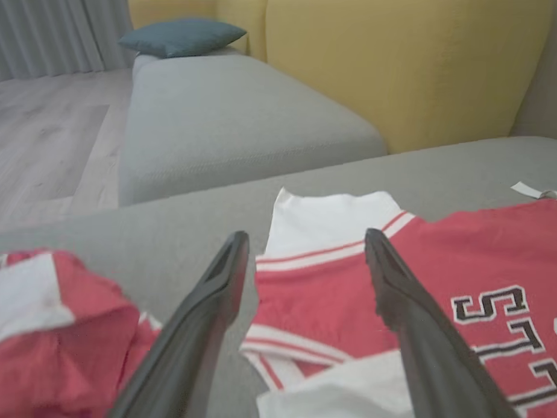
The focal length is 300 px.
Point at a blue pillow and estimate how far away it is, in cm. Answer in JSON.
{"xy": [187, 37], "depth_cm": 135.8}
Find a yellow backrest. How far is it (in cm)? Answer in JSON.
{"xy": [418, 52], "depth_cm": 57.8}
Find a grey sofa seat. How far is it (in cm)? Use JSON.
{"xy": [230, 124], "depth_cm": 59.9}
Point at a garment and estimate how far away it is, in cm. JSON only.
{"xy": [552, 275], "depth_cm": 24.8}
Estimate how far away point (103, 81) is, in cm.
245.8
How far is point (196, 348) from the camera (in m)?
0.06
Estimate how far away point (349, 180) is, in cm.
38.8
